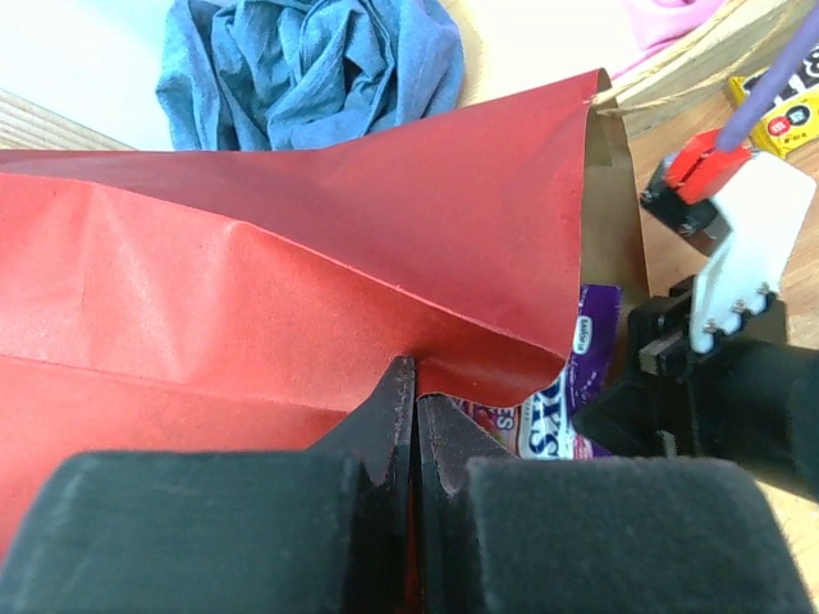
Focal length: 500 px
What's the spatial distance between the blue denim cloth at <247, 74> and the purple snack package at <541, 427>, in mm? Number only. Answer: 364
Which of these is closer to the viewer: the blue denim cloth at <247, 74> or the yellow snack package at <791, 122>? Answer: yellow snack package
